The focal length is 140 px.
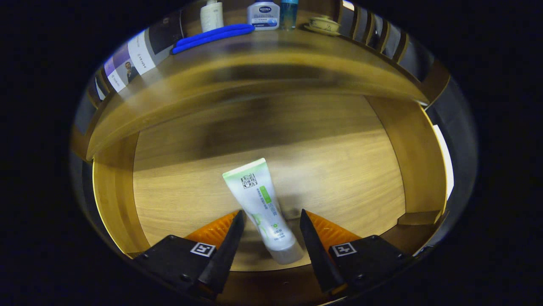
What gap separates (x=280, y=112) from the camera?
7.65 inches

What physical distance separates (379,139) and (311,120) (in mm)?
126

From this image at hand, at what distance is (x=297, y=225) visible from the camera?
5.79 inches

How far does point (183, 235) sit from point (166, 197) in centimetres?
6.7

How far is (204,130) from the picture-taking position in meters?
0.182

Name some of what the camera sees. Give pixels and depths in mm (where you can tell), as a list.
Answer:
- clear blue bottle [288,13]
- white-and-blue bottle [264,15]
- saucer [322,31]
- open drawer [339,169]: 168 mm
- white bottle [211,15]

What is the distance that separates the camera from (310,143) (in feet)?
0.590

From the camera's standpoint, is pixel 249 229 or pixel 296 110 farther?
pixel 296 110

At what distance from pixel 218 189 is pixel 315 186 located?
12.0 centimetres

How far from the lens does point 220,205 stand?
0.497ft

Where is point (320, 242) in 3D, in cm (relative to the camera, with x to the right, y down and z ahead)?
(3.3, 6.9, 7.9)

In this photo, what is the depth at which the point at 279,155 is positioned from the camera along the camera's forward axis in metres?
0.174

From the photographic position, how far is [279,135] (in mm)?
182

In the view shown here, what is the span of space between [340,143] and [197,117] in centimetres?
22.4

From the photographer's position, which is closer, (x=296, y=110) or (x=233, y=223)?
(x=233, y=223)

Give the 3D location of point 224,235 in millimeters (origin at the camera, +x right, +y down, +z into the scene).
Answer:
(-42, 73, 92)

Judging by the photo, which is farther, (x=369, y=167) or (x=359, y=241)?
(x=369, y=167)

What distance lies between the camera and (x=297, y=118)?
192 millimetres
